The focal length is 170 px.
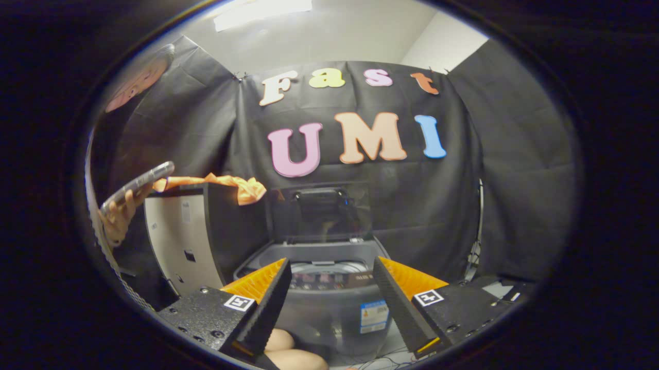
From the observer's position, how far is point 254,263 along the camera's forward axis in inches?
15.40

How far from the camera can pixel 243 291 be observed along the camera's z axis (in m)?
0.078

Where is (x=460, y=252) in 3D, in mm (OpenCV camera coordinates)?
(703, 385, 686)

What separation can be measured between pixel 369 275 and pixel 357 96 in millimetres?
881

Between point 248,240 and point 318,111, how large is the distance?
70.3cm

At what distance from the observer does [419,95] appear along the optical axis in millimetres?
715

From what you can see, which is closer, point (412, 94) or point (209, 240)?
point (209, 240)

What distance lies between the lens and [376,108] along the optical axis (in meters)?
0.728

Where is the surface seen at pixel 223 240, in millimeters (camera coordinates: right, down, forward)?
(-242, 122, 298)

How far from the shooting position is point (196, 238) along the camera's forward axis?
25.8 centimetres

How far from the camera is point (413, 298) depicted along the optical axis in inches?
2.60

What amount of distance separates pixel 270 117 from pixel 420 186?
2.705ft

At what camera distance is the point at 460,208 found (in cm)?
68.8

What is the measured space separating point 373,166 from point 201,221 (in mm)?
666

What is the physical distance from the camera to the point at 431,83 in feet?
2.318

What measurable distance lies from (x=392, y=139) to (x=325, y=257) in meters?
0.635

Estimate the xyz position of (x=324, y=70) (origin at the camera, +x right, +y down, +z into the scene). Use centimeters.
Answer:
(-5.5, -82.1, 74.8)

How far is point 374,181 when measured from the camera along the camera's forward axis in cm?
71.6

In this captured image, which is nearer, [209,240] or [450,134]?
[209,240]

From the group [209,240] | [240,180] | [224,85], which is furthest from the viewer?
[224,85]

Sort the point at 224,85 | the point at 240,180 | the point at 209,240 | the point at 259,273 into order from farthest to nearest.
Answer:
the point at 224,85, the point at 240,180, the point at 209,240, the point at 259,273

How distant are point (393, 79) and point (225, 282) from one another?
4.041ft

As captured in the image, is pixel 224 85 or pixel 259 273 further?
pixel 224 85
